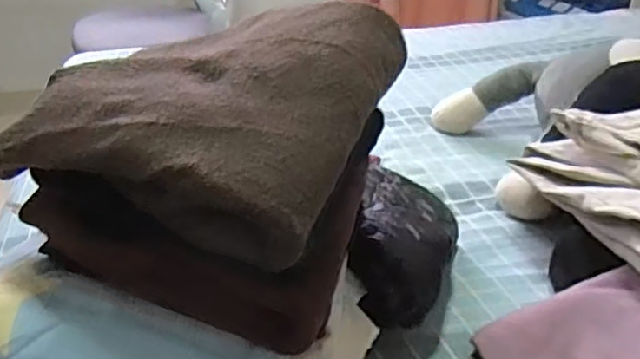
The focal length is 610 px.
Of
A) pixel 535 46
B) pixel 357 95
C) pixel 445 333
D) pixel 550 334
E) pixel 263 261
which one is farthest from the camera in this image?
pixel 535 46

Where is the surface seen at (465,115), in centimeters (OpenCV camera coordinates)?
(24.4, -11.4, 110.6)

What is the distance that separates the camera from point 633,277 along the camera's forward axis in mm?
670

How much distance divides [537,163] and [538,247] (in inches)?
4.85

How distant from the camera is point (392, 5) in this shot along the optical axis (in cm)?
222.8

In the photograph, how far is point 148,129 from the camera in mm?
434

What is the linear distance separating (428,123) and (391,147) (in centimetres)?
12.5

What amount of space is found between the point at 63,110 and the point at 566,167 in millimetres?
567

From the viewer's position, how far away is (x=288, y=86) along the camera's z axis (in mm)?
459

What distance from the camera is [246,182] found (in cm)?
39.8

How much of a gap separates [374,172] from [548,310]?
0.823 feet

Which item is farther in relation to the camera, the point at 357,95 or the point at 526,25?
the point at 526,25

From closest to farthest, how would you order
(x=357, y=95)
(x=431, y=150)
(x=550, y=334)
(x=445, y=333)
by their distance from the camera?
(x=357, y=95), (x=550, y=334), (x=445, y=333), (x=431, y=150)

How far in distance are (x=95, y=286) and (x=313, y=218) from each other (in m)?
0.240

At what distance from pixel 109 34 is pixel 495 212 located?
1298mm

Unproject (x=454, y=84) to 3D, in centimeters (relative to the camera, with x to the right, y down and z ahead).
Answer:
(27.6, -20.5, 134.3)

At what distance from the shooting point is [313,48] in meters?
0.486

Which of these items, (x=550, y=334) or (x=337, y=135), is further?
(x=550, y=334)

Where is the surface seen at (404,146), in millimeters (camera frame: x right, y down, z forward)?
(136, -58, 1066)

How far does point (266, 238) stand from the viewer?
0.403 metres

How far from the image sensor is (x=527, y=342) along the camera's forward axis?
63.8cm

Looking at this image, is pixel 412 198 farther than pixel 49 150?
Yes

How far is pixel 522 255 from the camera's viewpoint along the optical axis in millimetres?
832
